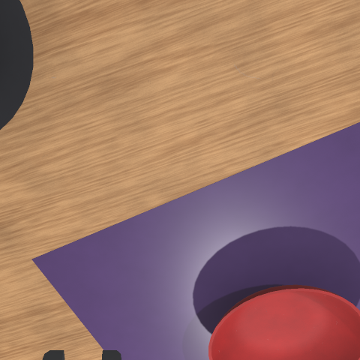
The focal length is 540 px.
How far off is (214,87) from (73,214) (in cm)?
16.4

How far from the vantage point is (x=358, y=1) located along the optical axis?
1.274 ft

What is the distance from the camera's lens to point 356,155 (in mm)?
454

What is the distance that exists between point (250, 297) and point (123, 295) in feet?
0.395

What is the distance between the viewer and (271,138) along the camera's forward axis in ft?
1.445

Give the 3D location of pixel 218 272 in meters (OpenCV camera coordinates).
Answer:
(0.036, 0.086, 0.512)

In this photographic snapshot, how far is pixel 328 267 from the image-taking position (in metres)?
0.517

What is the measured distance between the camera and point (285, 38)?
0.398 meters

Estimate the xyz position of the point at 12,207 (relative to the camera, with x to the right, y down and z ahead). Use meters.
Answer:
(-0.145, 0.024, 0.458)

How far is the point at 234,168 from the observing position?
0.453 metres

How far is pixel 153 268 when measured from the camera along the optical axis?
0.505 m

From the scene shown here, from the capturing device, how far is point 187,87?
1.353 ft
